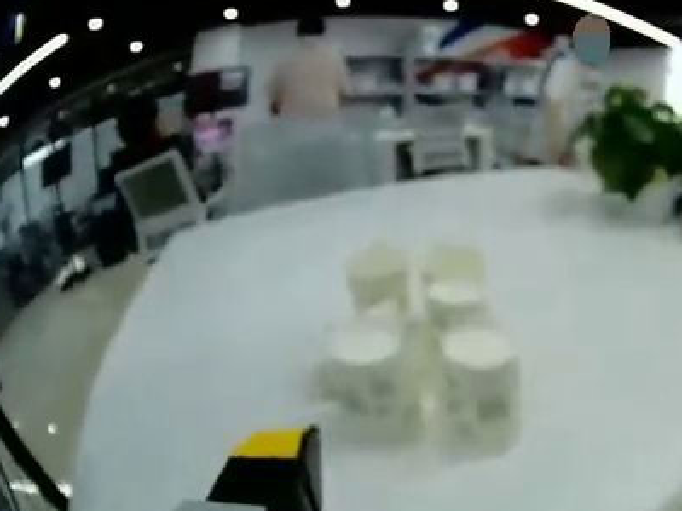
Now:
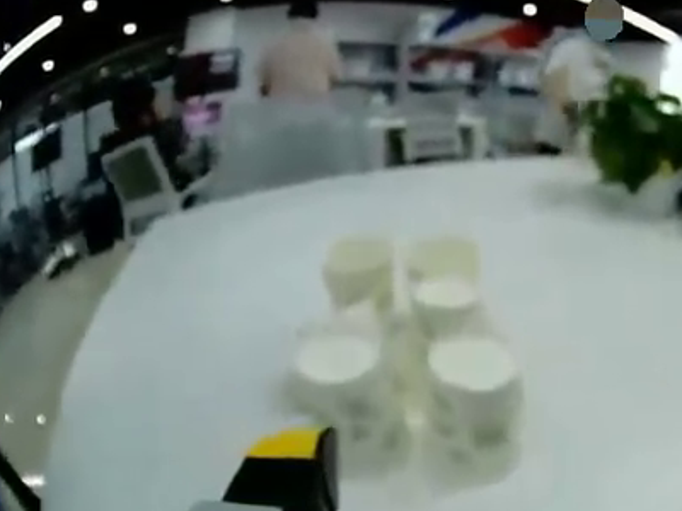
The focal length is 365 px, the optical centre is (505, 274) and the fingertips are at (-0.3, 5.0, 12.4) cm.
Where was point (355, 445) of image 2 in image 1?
[376, 425]
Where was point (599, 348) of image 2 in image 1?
[595, 344]
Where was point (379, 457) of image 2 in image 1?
[396, 438]
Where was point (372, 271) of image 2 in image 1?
[389, 277]
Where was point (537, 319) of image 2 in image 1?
[539, 319]
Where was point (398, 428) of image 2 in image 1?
[414, 411]
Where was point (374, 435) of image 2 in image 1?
[393, 415]
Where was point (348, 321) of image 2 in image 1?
[370, 320]
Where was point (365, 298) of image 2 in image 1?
[386, 300]
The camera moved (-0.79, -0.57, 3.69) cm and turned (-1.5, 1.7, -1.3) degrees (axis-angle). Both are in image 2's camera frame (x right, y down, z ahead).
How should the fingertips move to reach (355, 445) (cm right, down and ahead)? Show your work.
Match in image 1: (376, 425)
Lens distortion: too large to triangulate
Estimated depth ≈ 18.8 cm
Right of the camera ≈ -9.0 cm
Down from the camera ≈ 10.3 cm
From the fingertips = (right, down, depth) - fingertips = (-9.0, 10.3, 18.8) - (-0.3, 5.0, 12.4) = (-8.7, 5.3, 6.4) cm
Would the fingertips close on that exact spot? no
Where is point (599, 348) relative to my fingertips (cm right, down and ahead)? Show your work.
Match in image 1: (595, 344)
Lens distortion: small
With the camera's turn undone = (595, 344) rotated by (1.5, -1.7, 1.3) degrees = (582, 336)
Shift in x = 582 - 599 = -17 px
Pixels from centre = 582 - 505 = 77 px
Depth = (focal length · move right - pixels from centre · move ahead) / shift = (365 · (-0.79) - 77 · 3.69) / (-17) = (-288.35 - 284.13) / (-17) = -572.48 / (-17) = 33.7 cm
Right of the camera ≈ 9.0 cm
Down from the camera ≈ 7.1 cm
From the fingertips = (right, down, depth) - fingertips = (9.0, 7.1, 33.7) - (-0.3, 5.0, 12.4) = (9.3, 2.1, 21.3) cm
Would the fingertips close on that exact spot? no
